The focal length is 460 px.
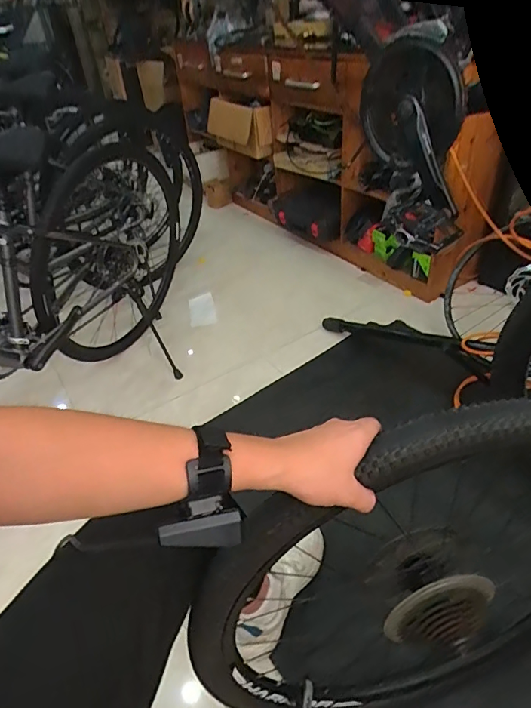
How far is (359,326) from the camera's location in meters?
1.77

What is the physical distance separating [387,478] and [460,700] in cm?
60.9

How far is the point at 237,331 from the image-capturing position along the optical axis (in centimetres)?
177.8

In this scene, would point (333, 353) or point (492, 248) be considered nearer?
point (333, 353)

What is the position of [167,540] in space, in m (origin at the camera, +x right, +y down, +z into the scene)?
(-0.079, 0.151, 0.377)

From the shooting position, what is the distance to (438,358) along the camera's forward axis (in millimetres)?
1387

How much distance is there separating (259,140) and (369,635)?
99.64 inches

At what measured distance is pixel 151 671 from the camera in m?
0.48

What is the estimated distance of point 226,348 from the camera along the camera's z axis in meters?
1.69

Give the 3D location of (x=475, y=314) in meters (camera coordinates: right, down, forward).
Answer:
(0.758, -0.143, 1.677)

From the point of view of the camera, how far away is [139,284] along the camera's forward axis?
5.303 ft

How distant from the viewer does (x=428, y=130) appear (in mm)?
728

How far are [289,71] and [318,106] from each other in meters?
0.22

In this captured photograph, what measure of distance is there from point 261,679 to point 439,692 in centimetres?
33.8

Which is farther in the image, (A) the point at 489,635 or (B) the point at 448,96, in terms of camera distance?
(A) the point at 489,635

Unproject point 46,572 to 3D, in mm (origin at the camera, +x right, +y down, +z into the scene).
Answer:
(-222, 221, 470)

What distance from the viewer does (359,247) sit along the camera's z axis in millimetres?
2221

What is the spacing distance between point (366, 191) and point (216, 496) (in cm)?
188.2

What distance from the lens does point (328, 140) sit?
2441 mm

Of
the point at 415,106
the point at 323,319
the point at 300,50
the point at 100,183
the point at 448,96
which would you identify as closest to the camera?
the point at 448,96

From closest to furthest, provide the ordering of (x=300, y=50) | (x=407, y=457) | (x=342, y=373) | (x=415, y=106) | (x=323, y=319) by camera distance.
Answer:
1. (x=407, y=457)
2. (x=415, y=106)
3. (x=342, y=373)
4. (x=323, y=319)
5. (x=300, y=50)

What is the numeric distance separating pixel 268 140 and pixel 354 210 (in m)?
0.82
